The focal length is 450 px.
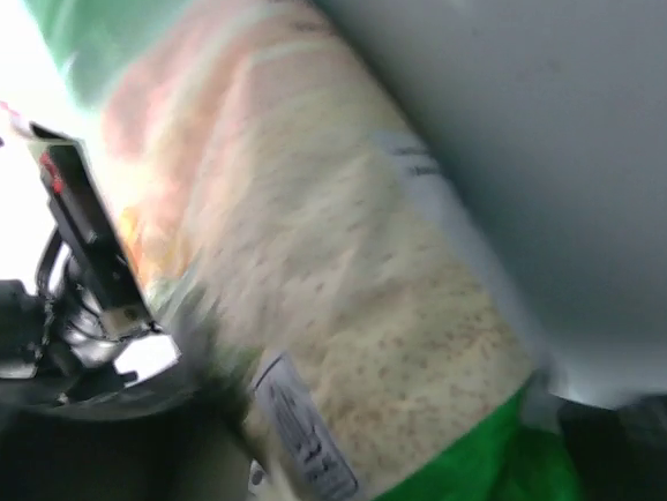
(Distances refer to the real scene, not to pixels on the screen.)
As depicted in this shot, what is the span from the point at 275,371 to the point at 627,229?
0.216 feet

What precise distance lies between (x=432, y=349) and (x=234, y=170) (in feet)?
0.161

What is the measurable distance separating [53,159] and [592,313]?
22.1cm

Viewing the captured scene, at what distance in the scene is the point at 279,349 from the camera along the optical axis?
76 millimetres

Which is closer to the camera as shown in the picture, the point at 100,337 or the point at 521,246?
the point at 521,246

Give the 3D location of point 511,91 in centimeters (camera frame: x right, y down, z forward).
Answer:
(3.2, -2.9, 8.1)

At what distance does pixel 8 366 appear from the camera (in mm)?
225

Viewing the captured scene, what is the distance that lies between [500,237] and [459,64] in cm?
5.0

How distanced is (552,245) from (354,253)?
53 mm

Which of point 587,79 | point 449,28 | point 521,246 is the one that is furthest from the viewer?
point 521,246

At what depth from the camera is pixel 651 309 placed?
0.278ft

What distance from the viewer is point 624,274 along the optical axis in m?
0.085

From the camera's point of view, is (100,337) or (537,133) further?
(100,337)

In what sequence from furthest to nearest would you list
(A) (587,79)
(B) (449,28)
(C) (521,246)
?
(C) (521,246), (B) (449,28), (A) (587,79)

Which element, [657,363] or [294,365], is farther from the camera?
[657,363]

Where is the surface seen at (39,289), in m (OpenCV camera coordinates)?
(-0.153, 0.020, 0.229)

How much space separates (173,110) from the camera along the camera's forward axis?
0.095m

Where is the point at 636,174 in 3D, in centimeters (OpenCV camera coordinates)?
(4.7, -1.2, 6.8)

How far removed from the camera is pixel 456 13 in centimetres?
8.1

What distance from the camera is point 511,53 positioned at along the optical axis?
7.5cm

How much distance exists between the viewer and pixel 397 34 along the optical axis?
10.2 centimetres

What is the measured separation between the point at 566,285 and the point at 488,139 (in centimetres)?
4.1

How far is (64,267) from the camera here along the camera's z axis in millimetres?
224
